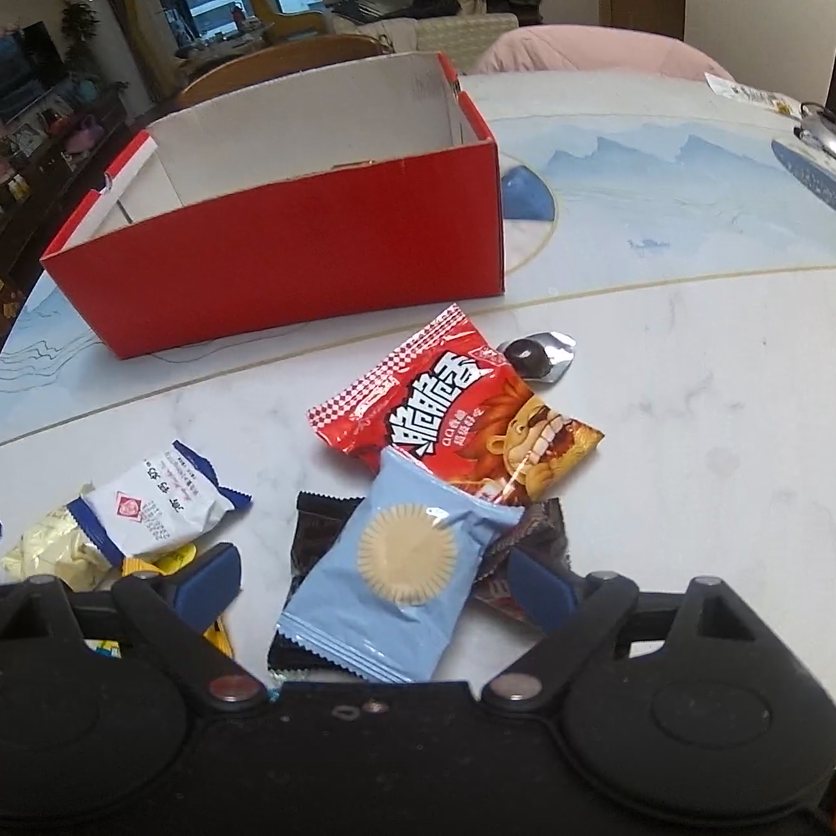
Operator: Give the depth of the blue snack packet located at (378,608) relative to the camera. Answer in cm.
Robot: 16 cm
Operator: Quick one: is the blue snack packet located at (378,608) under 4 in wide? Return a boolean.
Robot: True
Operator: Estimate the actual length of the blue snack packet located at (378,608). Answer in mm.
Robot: 78 mm
